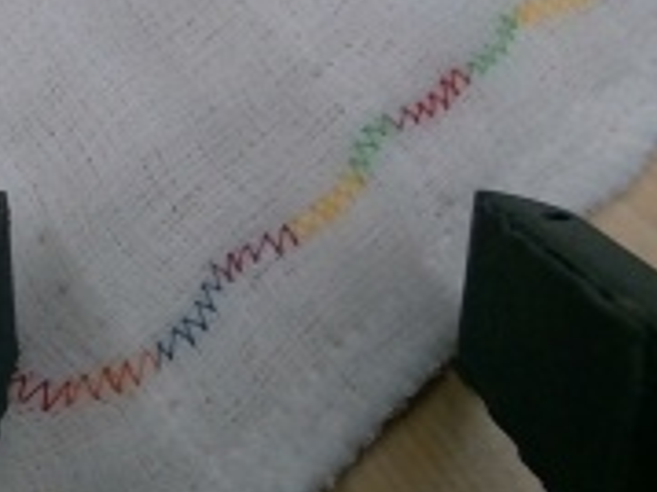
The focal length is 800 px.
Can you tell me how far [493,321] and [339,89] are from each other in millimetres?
49

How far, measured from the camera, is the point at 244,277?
113 millimetres

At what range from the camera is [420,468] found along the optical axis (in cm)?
11.2

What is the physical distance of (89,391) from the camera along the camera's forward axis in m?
0.105

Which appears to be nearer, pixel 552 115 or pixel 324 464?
pixel 324 464

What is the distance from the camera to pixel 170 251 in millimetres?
112

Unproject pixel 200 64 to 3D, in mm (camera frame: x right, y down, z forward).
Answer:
(-20, -28, 121)

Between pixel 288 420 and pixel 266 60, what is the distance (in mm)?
54

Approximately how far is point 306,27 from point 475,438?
0.066m

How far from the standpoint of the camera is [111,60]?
11.9cm

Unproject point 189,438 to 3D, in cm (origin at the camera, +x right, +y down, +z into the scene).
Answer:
(-1.9, 2.6, 10.7)

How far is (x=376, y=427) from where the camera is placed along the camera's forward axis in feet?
0.367

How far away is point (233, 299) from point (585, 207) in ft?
0.177

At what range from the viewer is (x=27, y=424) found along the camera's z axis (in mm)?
101

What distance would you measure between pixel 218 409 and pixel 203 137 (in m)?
0.040

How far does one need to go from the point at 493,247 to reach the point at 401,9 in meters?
0.056

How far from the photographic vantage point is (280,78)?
12.3cm

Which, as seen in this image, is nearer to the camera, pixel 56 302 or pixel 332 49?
pixel 56 302

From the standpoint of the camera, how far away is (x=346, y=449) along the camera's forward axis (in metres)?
0.110

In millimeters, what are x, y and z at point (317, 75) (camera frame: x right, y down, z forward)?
(-2, -27, 125)
